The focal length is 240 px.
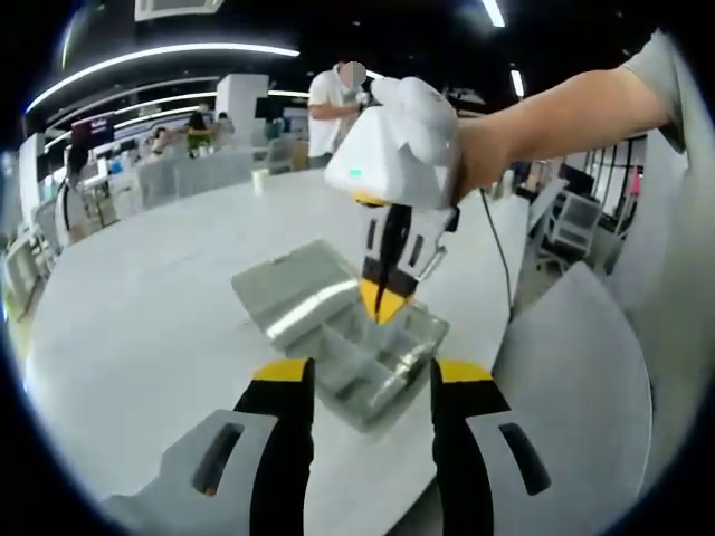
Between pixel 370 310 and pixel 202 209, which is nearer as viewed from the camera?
pixel 370 310

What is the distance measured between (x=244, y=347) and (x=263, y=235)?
1.132ft

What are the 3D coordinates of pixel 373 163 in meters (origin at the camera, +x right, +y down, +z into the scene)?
(0.003, -0.049, 0.116)

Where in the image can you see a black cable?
(501, 251)

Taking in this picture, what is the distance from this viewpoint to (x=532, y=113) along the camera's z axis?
142mm

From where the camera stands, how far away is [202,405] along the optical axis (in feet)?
0.58

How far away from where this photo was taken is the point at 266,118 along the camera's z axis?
308.6cm

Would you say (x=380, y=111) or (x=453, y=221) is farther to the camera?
(x=453, y=221)

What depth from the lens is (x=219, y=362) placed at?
23.6 centimetres

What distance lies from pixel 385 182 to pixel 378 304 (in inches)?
5.06

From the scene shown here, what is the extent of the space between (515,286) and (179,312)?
0.65m

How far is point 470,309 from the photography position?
373 millimetres

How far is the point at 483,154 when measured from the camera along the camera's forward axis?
154 mm

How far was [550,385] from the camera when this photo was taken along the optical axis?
0.17 metres

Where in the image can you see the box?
(385, 363)

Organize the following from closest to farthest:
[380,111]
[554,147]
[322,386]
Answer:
[380,111]
[554,147]
[322,386]

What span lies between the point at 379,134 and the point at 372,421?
25.2cm

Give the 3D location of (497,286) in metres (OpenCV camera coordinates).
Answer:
(0.273, 0.058, 0.441)

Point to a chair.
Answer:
[570, 369]

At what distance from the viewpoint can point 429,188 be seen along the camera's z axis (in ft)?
0.42
